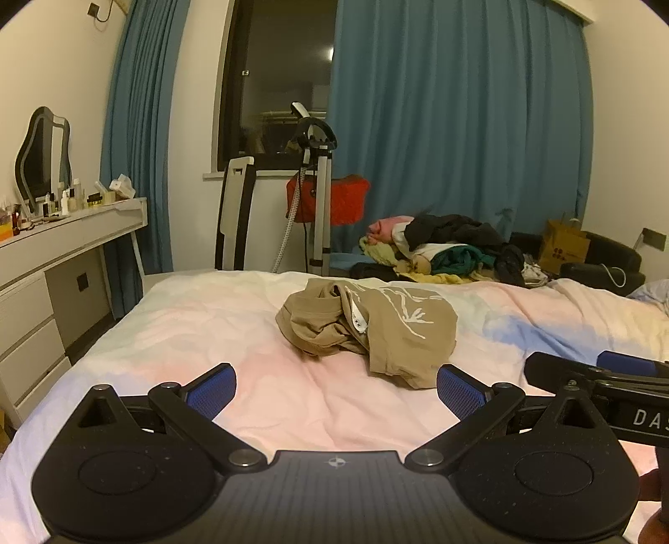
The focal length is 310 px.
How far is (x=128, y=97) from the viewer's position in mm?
1238

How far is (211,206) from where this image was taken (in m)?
1.654

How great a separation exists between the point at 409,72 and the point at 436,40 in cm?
27.6

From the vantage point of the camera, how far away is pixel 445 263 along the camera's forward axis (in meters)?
1.239

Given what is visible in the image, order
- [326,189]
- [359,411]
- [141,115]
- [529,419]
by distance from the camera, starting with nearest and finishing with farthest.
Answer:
[529,419]
[359,411]
[326,189]
[141,115]

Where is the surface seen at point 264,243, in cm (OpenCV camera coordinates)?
(-40.5, -25.8, 171.3)

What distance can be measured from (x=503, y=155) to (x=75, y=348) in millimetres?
2603

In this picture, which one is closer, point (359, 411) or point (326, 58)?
point (359, 411)

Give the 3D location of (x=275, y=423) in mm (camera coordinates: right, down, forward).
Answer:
(-64, 142, 304)

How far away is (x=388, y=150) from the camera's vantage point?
4.797 feet

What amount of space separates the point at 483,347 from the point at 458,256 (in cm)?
82.0

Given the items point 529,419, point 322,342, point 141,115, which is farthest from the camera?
point 141,115

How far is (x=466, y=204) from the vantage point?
1.562m

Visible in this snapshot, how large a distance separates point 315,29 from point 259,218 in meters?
1.245

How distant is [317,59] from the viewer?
1.464 m

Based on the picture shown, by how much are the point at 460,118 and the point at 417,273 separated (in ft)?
2.995

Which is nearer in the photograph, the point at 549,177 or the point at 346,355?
the point at 346,355

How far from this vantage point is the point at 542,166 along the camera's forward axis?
4.705 ft

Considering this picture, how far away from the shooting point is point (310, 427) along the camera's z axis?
302mm

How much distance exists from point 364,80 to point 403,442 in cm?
161.3

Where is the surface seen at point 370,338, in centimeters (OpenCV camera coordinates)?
(4.4, 6.2, 38.7)

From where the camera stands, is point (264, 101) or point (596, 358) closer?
point (596, 358)

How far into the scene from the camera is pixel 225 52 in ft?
4.363
